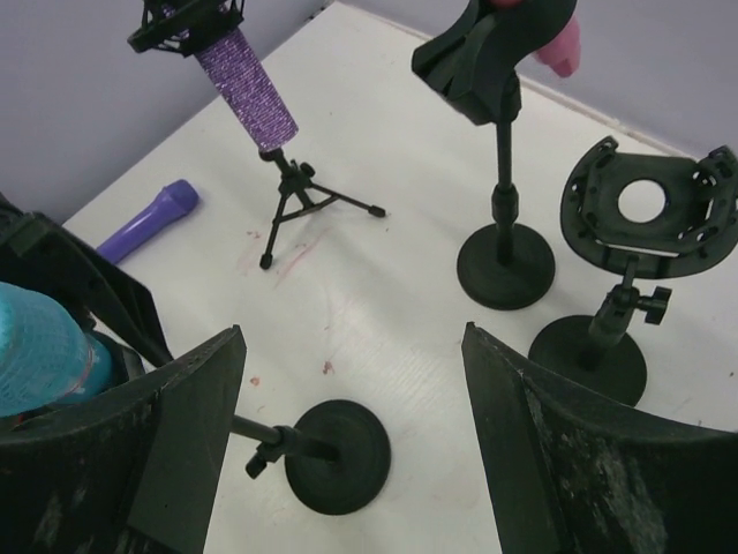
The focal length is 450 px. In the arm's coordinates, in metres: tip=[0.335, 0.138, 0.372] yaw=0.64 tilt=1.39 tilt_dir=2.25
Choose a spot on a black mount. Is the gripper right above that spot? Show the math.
Black mount: pixel (295, 184)
Spot straight below the gripper: (446, 468)
Error right in the image: about -0.149 m
Error up in the image: about 0.327 m
Image right, in the arm's axes = (cos(yaw), sin(yaw)) = (cos(0.64), sin(0.64)) = (0.802, 0.597)
Image up, in the arm's axes = (-sin(yaw), cos(yaw)) = (-0.597, 0.802)
Move = error right * image right + error up * image up = -0.149 * (0.802, 0.597) + 0.327 * (-0.597, 0.802) = (-0.315, 0.173) m
Goal = tip + move = (0.335, 0.138) + (-0.315, 0.173) = (0.020, 0.311) m
Length of the move = sqrt((-0.315)^2 + 0.173^2) = 0.359 m
Lined up (within 0.02 m)? 0.359 >= 0.02, so no
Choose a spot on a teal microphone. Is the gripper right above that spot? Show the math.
Teal microphone: pixel (52, 362)
Spot straight below the gripper: (446, 468)
Error right in the image: about -0.111 m
Error up in the image: about -0.001 m
Image right, in the arm's axes = (cos(yaw), sin(yaw)) = (cos(0.64), sin(0.64)) = (0.802, 0.597)
Image up, in the arm's axes = (-sin(yaw), cos(yaw)) = (-0.597, 0.802)
Move = error right * image right + error up * image up = -0.111 * (0.802, 0.597) + (-0.001) * (-0.597, 0.802) = (-0.088, -0.067) m
Goal = tip + move = (0.335, 0.138) + (-0.088, -0.067) = (0.247, 0.071) m
Length of the move = sqrt((-0.088)^2 + (-0.067)^2) = 0.111 m
Lined up (within 0.02 m)? 0.111 >= 0.02, so no
